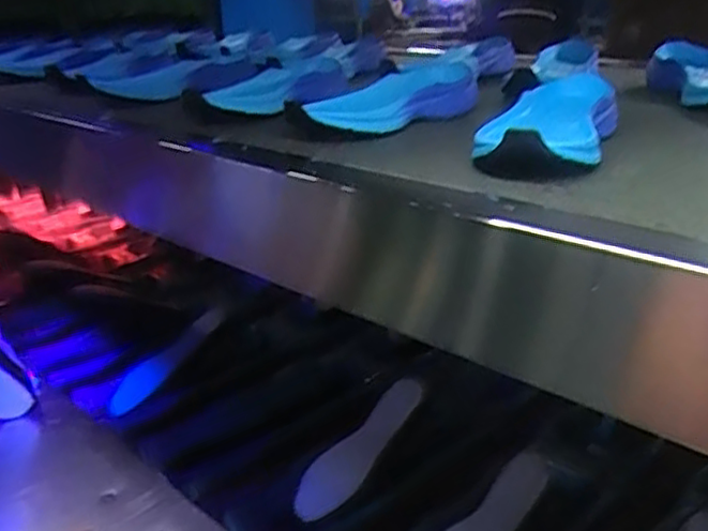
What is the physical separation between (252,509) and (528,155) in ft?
1.908

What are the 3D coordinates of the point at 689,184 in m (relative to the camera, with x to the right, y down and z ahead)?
(0.227, -0.055, 0.486)

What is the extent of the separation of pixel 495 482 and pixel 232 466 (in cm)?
40.3

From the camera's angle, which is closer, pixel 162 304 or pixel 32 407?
pixel 32 407

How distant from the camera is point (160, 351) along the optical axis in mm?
1210

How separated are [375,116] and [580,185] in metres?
0.235

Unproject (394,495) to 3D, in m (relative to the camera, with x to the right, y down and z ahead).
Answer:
(0.050, 0.282, 0.882)

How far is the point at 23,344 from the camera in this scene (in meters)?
1.339

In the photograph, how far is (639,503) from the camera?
0.946 m

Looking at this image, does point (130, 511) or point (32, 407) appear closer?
point (130, 511)

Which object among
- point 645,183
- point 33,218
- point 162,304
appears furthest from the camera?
point 33,218

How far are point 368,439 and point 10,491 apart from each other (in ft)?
1.446

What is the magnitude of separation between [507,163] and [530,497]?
45.3cm

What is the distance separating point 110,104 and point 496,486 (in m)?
0.683

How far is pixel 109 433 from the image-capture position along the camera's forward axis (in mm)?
1007

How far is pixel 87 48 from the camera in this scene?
1.259 m

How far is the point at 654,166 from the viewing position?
1.763 ft

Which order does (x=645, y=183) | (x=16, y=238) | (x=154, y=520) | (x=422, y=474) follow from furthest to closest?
(x=16, y=238) → (x=422, y=474) → (x=154, y=520) → (x=645, y=183)

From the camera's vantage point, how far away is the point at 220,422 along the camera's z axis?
3.565 ft

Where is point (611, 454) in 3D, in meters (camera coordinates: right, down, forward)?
(0.343, 0.252, 0.960)

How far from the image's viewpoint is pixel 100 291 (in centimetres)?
136.5

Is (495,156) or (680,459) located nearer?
(495,156)

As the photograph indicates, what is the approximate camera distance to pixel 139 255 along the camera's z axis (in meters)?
1.810
